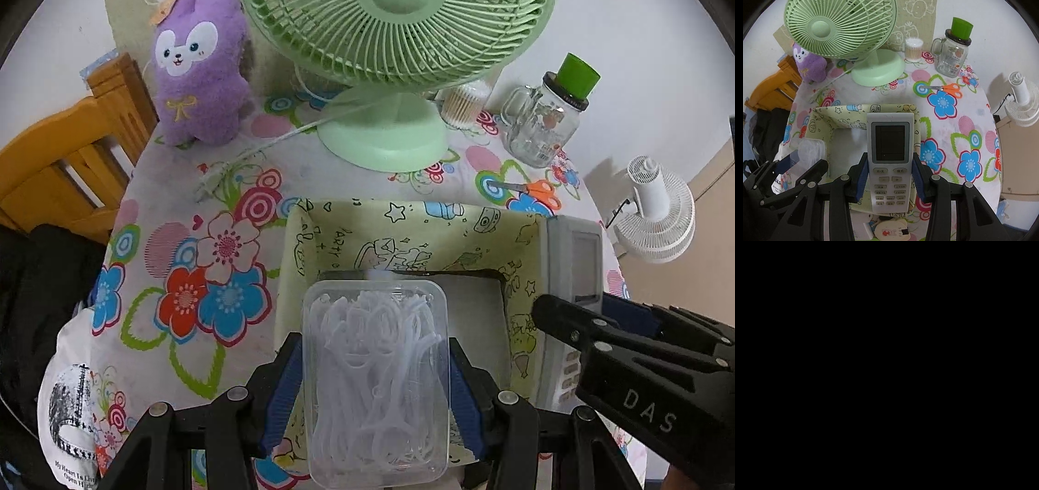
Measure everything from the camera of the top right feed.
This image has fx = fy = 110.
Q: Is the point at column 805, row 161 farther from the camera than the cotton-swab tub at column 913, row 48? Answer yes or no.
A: no
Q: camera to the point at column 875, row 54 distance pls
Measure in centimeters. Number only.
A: 27.6
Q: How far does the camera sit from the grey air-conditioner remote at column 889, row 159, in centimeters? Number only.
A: 10.6
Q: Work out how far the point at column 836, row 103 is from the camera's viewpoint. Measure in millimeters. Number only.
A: 302
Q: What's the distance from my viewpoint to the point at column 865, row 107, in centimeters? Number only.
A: 17.1
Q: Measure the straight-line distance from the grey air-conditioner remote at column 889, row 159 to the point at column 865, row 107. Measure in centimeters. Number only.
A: 9.7
